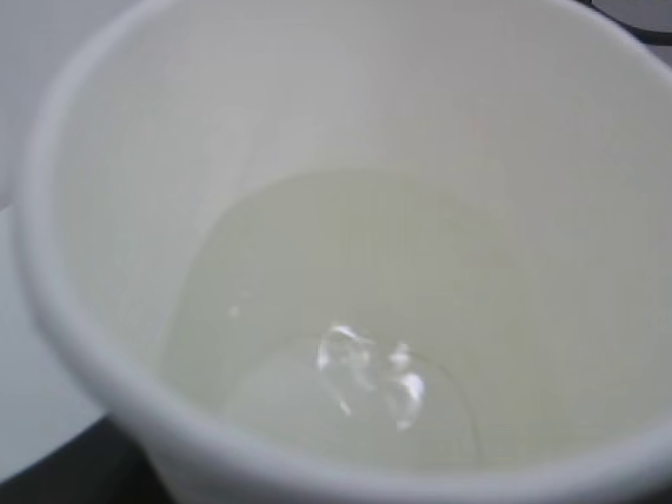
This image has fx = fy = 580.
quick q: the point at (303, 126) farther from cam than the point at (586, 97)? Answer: Yes
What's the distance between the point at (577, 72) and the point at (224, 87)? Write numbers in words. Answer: Fifty-nine millimetres
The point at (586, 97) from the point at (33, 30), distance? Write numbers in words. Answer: Four hundred eighty-nine millimetres
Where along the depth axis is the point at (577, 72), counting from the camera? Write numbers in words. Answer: Ninety-two millimetres
